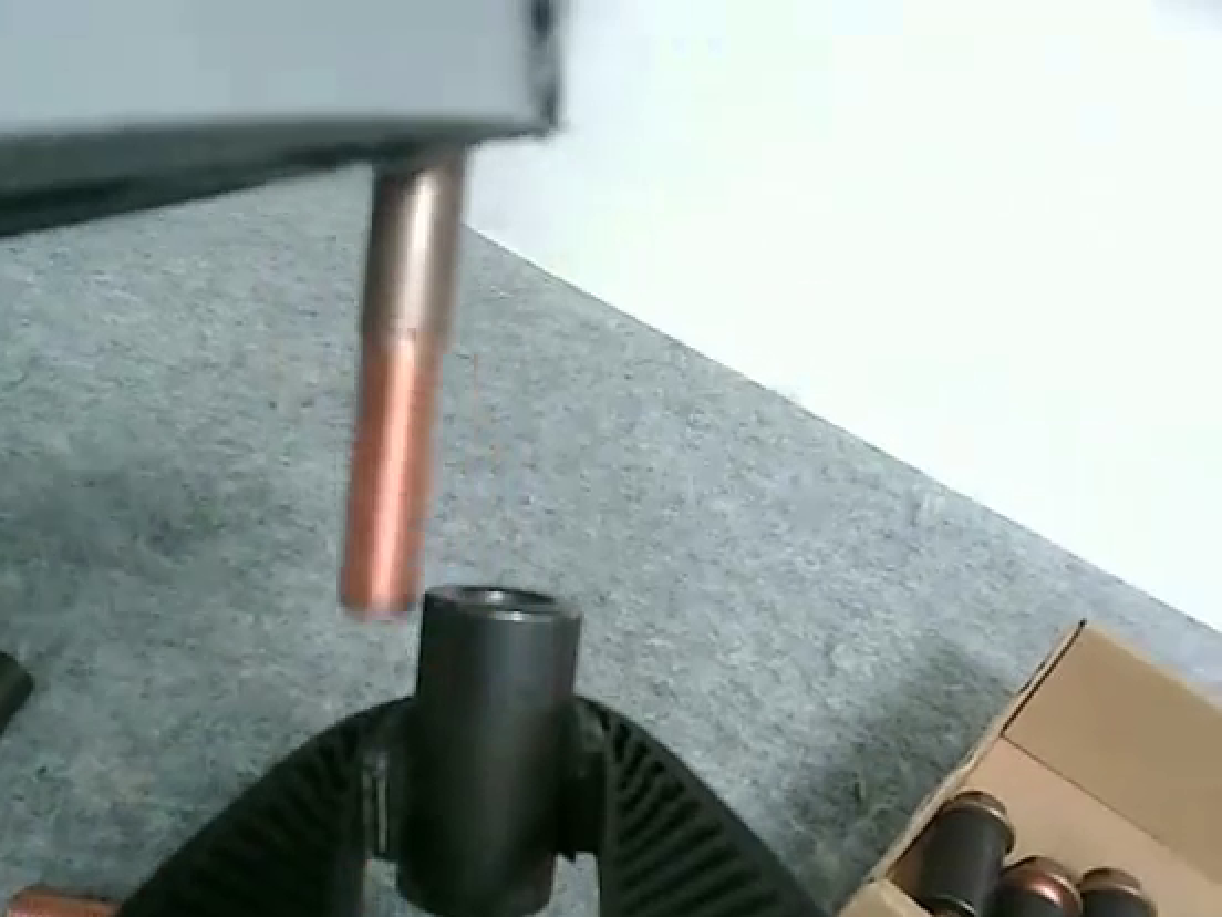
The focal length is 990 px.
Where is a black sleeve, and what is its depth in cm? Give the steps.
Location: (494, 743)
Endpoints: (392, 742), (567, 765)
Size in the image = sqrt((567 - 392)^2 + (765 - 742)^2) = 177 px
Real size: about 2.1 cm
Distance = focal length * real size / size in the image = 990 * 2.1 / 177 = 11.7 cm
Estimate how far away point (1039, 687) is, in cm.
31.2
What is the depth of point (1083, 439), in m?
0.42
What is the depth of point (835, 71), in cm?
42.2
